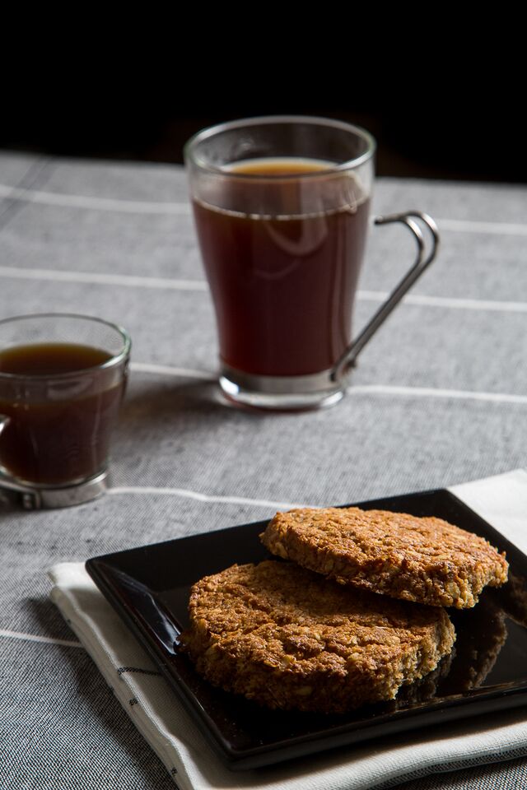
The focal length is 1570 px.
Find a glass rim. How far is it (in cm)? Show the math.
Pixel: (277, 120)
Endpoints: (183, 148), (375, 143)
Apparent span = sqrt((375 - 183)^2 + (148 - 143)^2) = 192 px
Physical span: about 8.2 cm
Depth = focal length * physical span / apparent span = 1570 * 8.2 / 192 = 67.1 cm
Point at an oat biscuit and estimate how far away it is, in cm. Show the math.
Pixel: (308, 638)
Endpoints: (192, 624), (446, 653)
Apparent span = sqrt((446 - 192)^2 + (653 - 624)^2) = 256 px
Physical span: about 8.0 cm
Depth = focal length * physical span / apparent span = 1570 * 8.0 / 256 = 49.1 cm
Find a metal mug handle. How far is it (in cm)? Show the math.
Pixel: (398, 289)
Endpoints: (338, 379), (428, 215)
Apparent span = sqrt((428 - 338)^2 + (379 - 215)^2) = 187 px
Physical span: about 7.9 cm
Depth = focal length * physical span / apparent span = 1570 * 7.9 / 187 = 66.3 cm
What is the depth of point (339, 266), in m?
0.659
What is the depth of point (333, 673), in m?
0.477
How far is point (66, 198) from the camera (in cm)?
87.2
